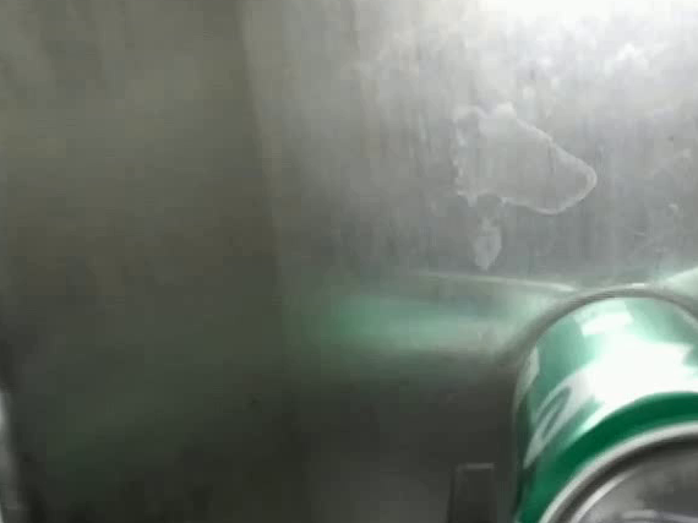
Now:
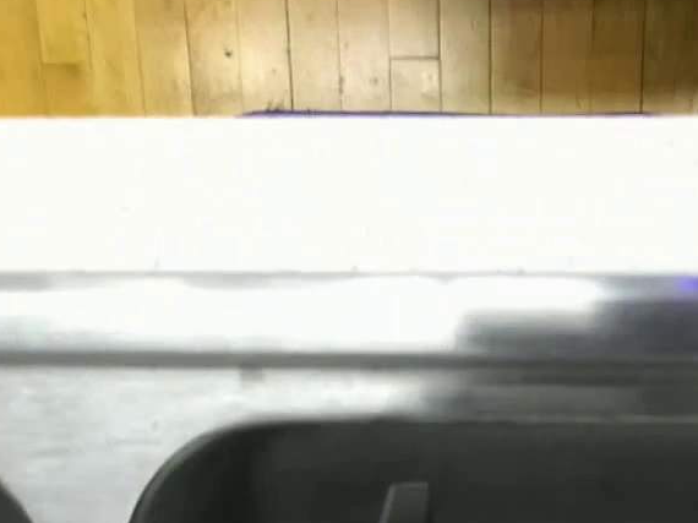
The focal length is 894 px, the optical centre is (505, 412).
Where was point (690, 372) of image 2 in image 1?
out of view
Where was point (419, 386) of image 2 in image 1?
out of view
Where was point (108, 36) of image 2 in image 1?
out of view
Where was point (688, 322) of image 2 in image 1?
out of view
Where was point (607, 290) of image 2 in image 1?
out of view
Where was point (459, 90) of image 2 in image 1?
out of view
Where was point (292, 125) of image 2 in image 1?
out of view
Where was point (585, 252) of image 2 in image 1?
out of view
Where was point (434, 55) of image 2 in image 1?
out of view
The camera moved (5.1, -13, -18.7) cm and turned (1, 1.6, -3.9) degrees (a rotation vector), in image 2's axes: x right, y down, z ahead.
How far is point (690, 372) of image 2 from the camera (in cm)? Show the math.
Same point in image 1: out of view, so can't triangulate
Depth by eye: about 24.6 cm
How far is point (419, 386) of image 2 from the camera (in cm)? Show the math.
Same point in image 1: out of view, so can't triangulate
Depth by eye: about 24.9 cm
